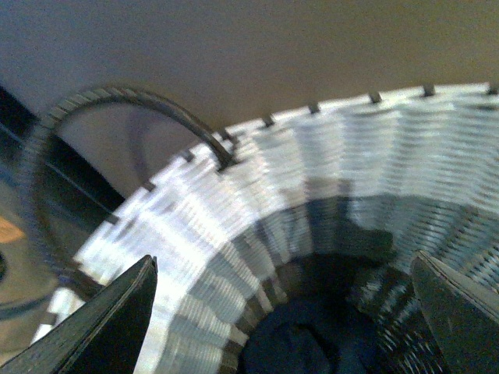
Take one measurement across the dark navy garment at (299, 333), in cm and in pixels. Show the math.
Real span ≈ 17.0 cm
Edges: (250, 333), (374, 333)
Apparent span = 374 - 250 = 124 px
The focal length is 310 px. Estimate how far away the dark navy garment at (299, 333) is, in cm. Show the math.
Depth = focal length · real span / apparent span = 310 · 17.0 / 124 = 42.5 cm
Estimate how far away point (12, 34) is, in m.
0.19
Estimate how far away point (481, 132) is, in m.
0.22
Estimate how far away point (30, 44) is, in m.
0.19
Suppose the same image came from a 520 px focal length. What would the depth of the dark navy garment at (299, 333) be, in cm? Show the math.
Depth = focal length · real span / apparent span = 520 · 17.0 / 124 = 71.3 cm
